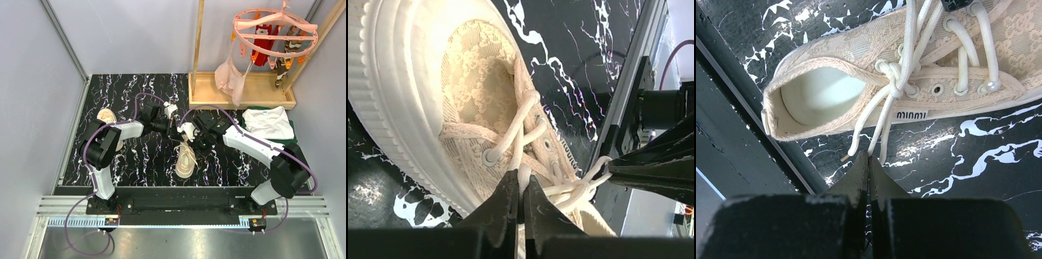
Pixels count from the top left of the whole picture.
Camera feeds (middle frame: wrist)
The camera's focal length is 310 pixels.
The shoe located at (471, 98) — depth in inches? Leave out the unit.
6.7

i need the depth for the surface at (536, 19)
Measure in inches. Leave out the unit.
10.9

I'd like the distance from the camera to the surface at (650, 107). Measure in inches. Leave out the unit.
18.6

